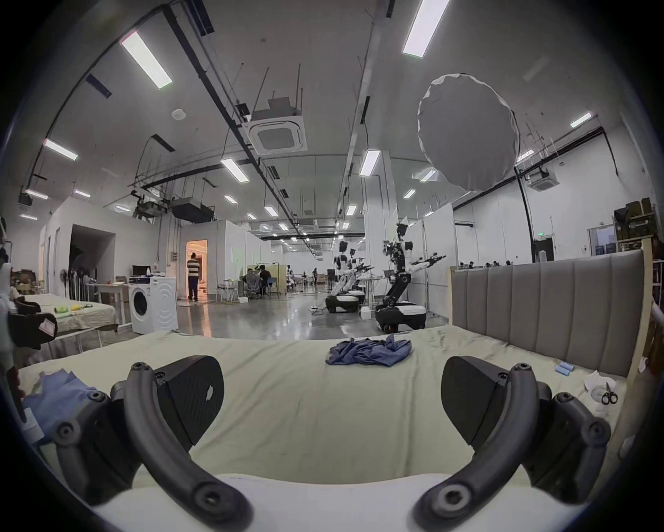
Quick one: depth of point 485,303?
Roughly 787mm.

Looking at this photo, what's the depth of point 446,172?
Somewhere near 1226mm.

how far away is point 366,396 from the camera in this shot
It's roughly 478mm from the lens.

When you look at this picture and think about how far things are from the camera, which would you say is nearer, point 427,164 or point 201,349?
Point 201,349 is closer to the camera.

